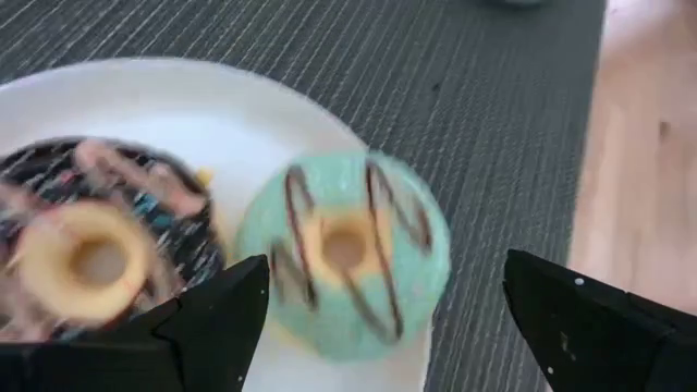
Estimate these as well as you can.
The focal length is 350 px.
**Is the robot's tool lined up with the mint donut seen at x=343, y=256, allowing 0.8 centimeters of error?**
no

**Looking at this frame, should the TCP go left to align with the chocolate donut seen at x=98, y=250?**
yes

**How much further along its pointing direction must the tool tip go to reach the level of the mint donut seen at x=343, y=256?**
2.5 centimeters

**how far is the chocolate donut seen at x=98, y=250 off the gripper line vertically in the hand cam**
up: 0.2 centimeters

